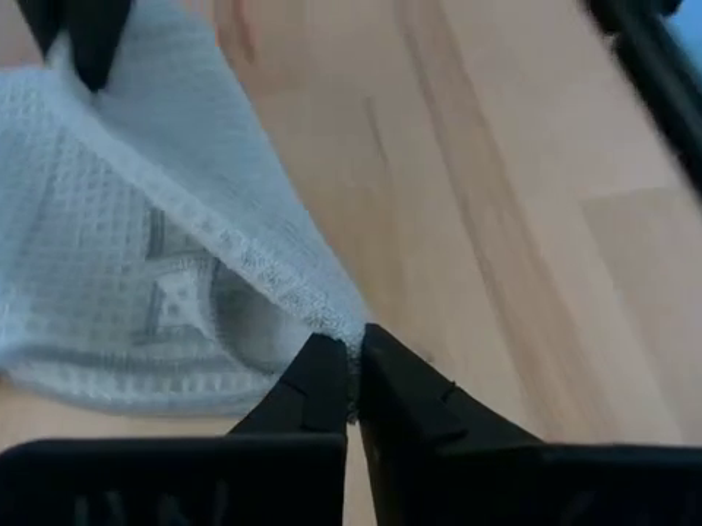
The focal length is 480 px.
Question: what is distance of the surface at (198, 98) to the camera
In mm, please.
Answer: Maybe 175mm.

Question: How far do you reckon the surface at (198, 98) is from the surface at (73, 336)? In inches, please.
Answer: About 4.0in.

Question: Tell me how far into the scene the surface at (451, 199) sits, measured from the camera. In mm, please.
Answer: It's about 211mm away.

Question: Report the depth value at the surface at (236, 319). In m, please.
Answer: 0.171m.

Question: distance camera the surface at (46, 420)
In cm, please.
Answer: About 16.8cm from the camera.

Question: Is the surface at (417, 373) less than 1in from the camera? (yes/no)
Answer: no

